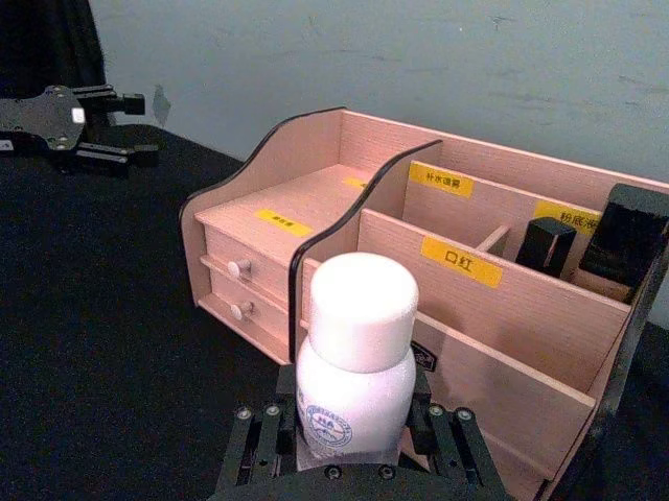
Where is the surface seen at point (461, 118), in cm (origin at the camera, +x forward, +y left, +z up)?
(40.9, -12.9, 13.2)

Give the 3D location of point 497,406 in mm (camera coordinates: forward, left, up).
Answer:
(192, -78, -73)

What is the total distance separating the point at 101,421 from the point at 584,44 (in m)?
0.438

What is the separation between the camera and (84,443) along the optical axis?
0.234m

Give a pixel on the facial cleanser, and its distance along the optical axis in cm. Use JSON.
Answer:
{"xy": [354, 360], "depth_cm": 12.0}

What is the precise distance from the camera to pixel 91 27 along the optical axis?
2.685 ft

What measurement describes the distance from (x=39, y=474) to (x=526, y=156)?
36.4 cm

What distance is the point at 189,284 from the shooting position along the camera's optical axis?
0.331 meters

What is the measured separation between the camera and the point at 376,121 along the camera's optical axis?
37.5cm

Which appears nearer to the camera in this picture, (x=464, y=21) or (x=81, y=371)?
(x=81, y=371)

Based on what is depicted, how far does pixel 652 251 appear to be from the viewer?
0.648ft

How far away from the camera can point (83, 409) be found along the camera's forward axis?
253 millimetres

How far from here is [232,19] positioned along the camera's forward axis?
1.871 feet

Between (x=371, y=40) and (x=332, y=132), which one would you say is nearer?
(x=332, y=132)

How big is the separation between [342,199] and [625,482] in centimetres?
25.8

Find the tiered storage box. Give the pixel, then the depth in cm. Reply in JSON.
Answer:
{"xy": [491, 314], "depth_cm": 24.1}

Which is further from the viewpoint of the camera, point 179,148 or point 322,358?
point 179,148

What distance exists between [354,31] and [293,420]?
43.6 centimetres

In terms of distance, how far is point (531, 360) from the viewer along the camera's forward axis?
235 mm
